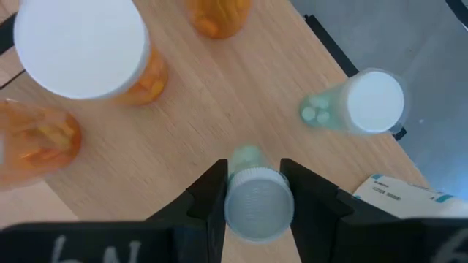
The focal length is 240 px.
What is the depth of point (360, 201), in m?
0.065
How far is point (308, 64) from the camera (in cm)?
15.8
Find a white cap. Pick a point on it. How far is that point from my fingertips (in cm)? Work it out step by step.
Where the fingertips would meet: at (257, 170), depth ~ 10.9 cm
White cap: at (82, 39), depth ~ 8.4 cm
Forward = object depth - fingertip depth = 8.4 - 10.9 = -2.5 cm
Right of the fingertips ~ -6.5 cm
Down from the fingertips ~ -5.1 cm
Straight-line distance = sqrt(forward**2 + right**2 + down**2) = sqrt((-2.5)**2 + (-6.5)**2 + (-5.1)**2) = 8.6 cm
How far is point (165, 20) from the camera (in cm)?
15.0
